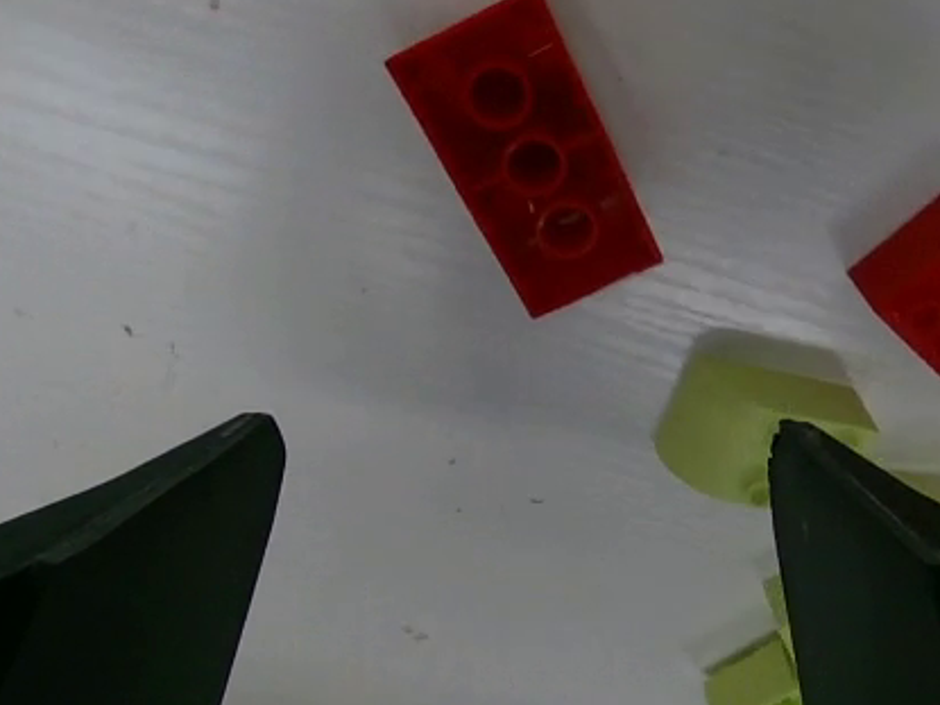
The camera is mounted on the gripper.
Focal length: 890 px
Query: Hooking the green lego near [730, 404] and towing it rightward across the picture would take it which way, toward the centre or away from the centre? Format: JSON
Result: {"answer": "away from the centre"}
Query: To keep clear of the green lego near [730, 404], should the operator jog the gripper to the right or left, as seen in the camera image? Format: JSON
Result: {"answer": "left"}
